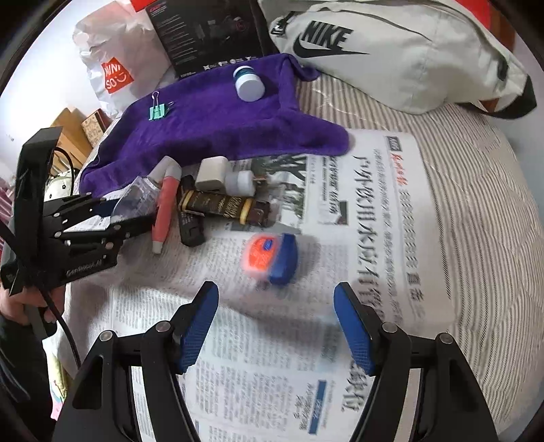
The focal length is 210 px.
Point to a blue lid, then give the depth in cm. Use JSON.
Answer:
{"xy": [285, 260], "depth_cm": 13.1}

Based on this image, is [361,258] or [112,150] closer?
[361,258]

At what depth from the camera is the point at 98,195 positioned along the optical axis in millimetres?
239

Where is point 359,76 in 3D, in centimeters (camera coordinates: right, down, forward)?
(11.0, -20.6, 20.5)

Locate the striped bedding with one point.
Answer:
[476,204]

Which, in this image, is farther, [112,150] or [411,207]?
[112,150]

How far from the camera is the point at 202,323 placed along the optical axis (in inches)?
3.38

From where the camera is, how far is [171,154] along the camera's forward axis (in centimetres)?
19.8

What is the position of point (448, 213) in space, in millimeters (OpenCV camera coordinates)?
(157, -16, 143)

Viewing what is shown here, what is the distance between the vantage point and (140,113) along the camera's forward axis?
0.999 feet

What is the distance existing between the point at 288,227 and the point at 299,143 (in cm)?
8.2

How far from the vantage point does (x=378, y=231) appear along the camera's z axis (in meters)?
0.15

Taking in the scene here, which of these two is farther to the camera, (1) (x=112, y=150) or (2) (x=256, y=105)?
(1) (x=112, y=150)

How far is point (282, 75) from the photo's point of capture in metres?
0.22

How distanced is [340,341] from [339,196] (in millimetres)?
113

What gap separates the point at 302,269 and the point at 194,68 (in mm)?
476

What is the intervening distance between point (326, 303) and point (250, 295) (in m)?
0.05

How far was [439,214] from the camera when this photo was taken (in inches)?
5.67

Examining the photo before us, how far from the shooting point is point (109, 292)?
0.15m
